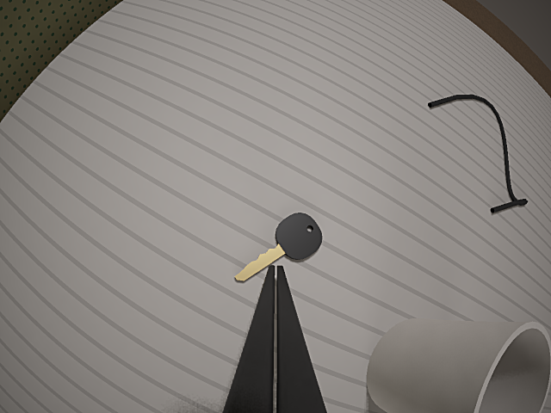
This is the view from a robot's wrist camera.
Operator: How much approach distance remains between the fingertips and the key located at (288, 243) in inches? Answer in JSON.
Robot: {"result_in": 0.7}
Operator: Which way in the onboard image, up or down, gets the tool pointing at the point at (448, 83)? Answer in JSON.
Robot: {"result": "up"}
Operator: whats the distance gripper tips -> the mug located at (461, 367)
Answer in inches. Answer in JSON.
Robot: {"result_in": 4.1}
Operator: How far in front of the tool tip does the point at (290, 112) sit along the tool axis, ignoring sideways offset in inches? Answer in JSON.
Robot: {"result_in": 3.1}
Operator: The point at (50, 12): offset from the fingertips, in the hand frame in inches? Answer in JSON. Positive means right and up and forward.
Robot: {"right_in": -8.3, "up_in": 7.8, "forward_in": 3.5}
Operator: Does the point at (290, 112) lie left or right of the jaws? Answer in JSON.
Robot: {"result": "right"}
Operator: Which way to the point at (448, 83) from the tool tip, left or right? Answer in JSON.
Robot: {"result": "right"}
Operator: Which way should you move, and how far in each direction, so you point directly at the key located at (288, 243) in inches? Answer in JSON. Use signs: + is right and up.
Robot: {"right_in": 0.3, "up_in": 0.3}
